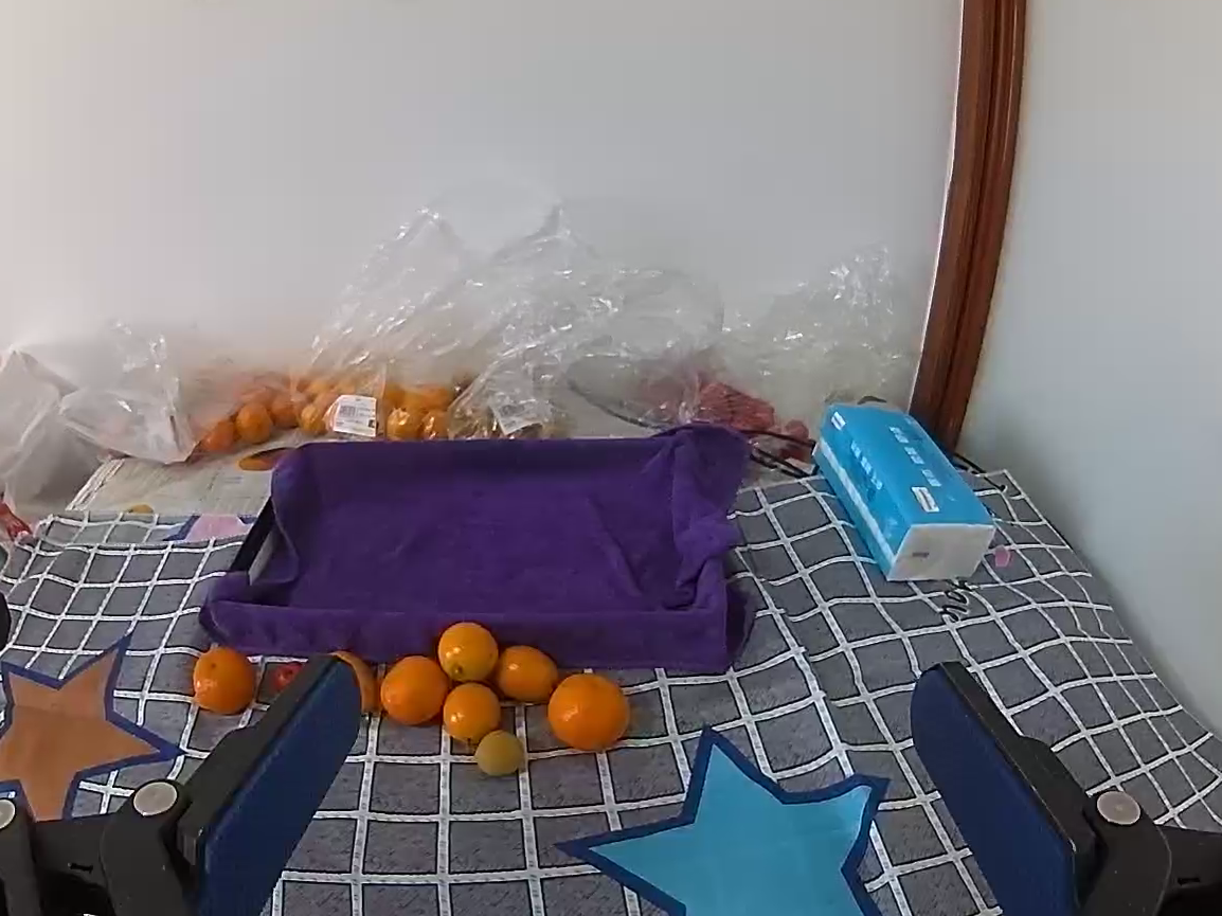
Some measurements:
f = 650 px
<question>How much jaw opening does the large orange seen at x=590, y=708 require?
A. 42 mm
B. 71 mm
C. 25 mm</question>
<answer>A. 42 mm</answer>
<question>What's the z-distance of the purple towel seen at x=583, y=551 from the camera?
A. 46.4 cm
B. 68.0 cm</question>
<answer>A. 46.4 cm</answer>
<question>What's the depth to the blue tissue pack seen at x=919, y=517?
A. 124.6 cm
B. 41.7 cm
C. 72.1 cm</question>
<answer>B. 41.7 cm</answer>
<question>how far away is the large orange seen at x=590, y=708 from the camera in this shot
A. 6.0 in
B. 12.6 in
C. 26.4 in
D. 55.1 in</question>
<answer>B. 12.6 in</answer>
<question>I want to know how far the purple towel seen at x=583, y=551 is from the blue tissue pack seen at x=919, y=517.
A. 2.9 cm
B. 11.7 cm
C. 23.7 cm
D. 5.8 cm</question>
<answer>C. 23.7 cm</answer>
